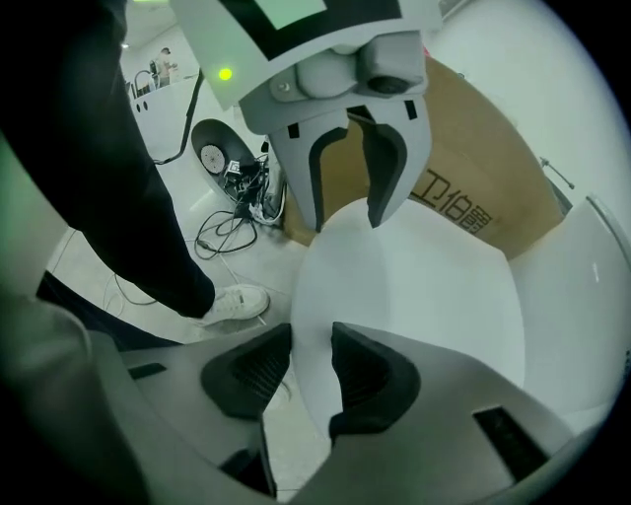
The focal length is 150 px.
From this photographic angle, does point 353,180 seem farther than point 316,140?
Yes

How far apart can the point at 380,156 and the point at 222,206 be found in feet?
2.377

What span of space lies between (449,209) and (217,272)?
0.765 meters

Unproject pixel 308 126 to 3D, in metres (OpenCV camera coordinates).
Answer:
(-0.003, -0.075, 0.075)

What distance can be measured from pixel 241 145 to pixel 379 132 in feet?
2.584

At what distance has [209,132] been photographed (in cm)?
47.5

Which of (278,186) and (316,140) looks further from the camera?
(278,186)

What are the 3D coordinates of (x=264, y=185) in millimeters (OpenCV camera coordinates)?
(-173, -228, 493)

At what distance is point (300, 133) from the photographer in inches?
3.10

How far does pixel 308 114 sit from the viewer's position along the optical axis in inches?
2.73

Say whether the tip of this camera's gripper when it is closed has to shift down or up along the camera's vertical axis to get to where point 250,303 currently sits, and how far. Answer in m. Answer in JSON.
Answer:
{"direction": "down", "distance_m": 0.110}

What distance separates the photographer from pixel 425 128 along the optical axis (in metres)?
0.070

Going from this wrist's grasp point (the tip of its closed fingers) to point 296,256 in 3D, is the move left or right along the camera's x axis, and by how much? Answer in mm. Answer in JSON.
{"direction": "left", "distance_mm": 63}

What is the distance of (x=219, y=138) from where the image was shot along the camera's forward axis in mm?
531

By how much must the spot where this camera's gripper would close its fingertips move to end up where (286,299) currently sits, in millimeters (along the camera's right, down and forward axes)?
(-91, 125, 415)

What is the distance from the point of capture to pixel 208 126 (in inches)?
17.83

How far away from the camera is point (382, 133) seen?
7.8 centimetres

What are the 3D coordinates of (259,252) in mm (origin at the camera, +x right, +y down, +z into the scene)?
(-215, 11, 579)

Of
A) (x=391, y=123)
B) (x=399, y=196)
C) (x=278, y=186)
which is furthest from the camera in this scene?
(x=278, y=186)

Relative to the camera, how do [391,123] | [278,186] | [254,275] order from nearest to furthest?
1. [391,123]
2. [278,186]
3. [254,275]

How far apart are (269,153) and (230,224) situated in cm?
36.0

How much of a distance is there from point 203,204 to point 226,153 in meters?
0.271

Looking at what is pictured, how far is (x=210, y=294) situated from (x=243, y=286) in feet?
0.378

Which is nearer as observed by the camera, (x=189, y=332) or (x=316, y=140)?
(x=316, y=140)

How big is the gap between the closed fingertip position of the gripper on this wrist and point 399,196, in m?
0.129

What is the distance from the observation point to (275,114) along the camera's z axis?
69 millimetres

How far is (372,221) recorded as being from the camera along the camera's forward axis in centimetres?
14.0
